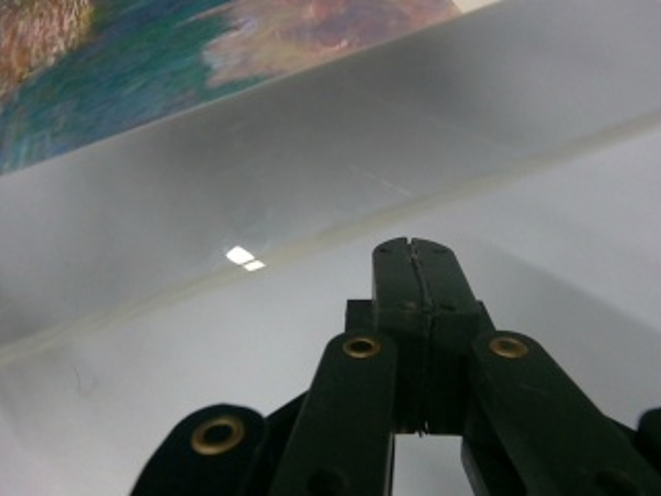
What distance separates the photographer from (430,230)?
150mm

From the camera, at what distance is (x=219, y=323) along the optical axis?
0.168m

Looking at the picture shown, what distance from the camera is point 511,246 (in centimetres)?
13.6

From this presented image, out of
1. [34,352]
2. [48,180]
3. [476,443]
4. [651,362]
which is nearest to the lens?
[476,443]

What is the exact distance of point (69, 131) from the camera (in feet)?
0.792

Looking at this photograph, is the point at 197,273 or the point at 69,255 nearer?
the point at 197,273

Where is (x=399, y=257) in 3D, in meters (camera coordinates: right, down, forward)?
(0.015, 0.002, 0.096)

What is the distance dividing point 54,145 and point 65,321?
3.88 inches

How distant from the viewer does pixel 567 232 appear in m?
0.131

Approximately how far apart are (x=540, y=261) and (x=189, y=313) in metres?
0.126

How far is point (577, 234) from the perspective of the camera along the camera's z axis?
13.0cm

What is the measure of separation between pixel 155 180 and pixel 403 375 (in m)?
0.159

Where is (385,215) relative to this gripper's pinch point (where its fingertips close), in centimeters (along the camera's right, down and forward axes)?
(0.1, -2.0, 4.8)

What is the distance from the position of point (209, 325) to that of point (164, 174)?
0.236 feet

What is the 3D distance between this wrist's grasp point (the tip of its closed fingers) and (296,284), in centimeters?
5.9

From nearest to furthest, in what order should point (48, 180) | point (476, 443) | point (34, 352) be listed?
point (476, 443) < point (34, 352) < point (48, 180)

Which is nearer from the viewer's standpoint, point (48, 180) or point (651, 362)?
point (651, 362)

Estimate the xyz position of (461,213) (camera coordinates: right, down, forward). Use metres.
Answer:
(0.044, -0.011, 0.147)

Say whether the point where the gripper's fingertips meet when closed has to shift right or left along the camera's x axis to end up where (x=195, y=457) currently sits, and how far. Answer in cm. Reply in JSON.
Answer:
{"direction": "left", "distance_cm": 3.5}

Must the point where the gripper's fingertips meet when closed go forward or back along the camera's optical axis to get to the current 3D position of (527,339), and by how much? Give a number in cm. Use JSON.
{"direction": "back", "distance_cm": 4.0}

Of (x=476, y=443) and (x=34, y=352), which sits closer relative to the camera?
(x=476, y=443)

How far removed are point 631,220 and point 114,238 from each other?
0.650ft

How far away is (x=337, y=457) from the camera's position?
5.1 centimetres

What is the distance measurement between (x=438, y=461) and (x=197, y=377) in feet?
0.290

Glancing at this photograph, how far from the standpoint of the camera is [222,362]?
0.530ft

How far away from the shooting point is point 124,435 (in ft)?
0.547

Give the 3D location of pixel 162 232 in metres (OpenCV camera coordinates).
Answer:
(-0.068, -0.006, 0.190)
